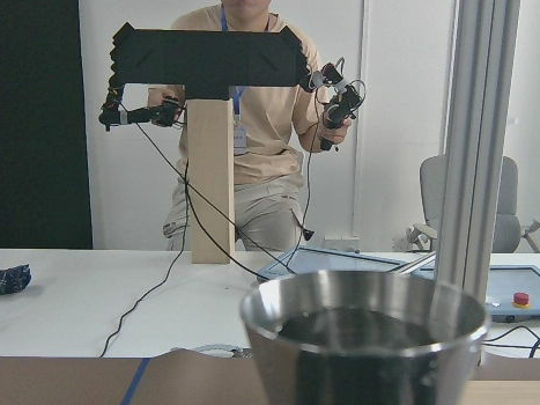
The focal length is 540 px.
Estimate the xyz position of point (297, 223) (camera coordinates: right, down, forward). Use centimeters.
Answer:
(8.5, 6.5, 164.4)

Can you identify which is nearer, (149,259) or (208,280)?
(208,280)

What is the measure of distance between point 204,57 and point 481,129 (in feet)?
2.46

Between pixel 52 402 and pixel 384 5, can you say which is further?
pixel 384 5

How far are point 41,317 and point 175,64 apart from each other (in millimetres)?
591

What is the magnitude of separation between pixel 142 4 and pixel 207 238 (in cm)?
152.3

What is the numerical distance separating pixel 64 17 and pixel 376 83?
4.618ft

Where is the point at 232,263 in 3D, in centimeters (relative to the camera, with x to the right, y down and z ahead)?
(-9.0, 14.9, 133.1)

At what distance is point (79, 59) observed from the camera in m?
2.40

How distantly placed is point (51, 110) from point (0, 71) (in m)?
0.26

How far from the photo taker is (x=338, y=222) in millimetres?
2691

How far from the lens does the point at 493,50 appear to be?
1.909 ft

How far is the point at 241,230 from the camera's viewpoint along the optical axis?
5.369ft

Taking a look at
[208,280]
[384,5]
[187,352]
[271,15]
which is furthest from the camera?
[384,5]

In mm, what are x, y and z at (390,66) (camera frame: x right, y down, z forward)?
(564, -639, 2487)

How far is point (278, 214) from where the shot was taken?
1622 mm

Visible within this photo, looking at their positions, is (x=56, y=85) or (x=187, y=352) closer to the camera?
(x=187, y=352)

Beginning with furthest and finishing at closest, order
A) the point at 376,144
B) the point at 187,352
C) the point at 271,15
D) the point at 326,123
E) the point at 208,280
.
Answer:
the point at 376,144
the point at 271,15
the point at 326,123
the point at 208,280
the point at 187,352

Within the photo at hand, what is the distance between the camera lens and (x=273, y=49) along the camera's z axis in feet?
3.91

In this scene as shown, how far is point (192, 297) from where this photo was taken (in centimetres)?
113.9

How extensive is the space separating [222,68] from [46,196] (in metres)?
1.63

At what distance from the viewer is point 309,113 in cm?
169.4

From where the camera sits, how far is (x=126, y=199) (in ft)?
8.58
